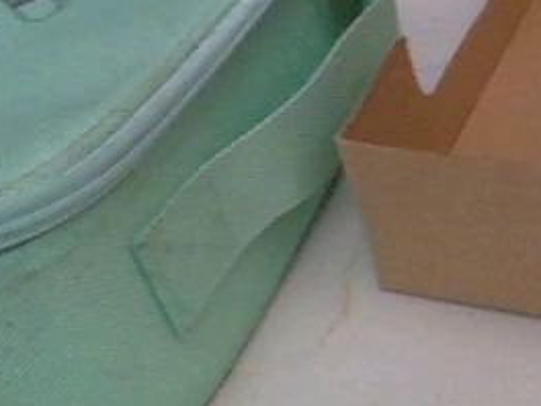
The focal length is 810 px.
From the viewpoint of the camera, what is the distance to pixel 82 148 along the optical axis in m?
0.19

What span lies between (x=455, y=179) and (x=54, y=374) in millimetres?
109

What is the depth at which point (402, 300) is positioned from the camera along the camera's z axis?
24.6 centimetres

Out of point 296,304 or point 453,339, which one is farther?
point 296,304

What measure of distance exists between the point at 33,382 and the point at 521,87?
20.3 cm

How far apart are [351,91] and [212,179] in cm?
6.3

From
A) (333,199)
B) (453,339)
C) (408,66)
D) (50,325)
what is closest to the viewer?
(50,325)

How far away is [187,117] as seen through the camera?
0.691ft

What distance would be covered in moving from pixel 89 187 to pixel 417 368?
10.2cm

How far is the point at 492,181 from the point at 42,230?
4.14 inches

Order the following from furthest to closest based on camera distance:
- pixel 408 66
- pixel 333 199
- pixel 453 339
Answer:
pixel 333 199
pixel 408 66
pixel 453 339

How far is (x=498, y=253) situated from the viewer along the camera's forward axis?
0.693 ft

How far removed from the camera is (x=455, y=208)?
207 mm

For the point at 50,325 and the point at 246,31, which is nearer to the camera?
the point at 50,325

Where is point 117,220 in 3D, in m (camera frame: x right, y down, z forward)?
(-0.036, 0.004, 0.198)

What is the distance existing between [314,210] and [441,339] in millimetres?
69

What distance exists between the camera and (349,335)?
0.795 feet

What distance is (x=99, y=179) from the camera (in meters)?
0.19

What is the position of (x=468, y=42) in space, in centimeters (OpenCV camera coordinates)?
(7.6, -6.1, 29.9)

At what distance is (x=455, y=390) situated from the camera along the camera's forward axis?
0.708ft

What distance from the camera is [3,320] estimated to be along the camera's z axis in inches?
7.76

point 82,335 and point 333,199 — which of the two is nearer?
point 82,335

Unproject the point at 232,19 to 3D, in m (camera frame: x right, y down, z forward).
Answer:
(-0.011, -0.052, 0.227)
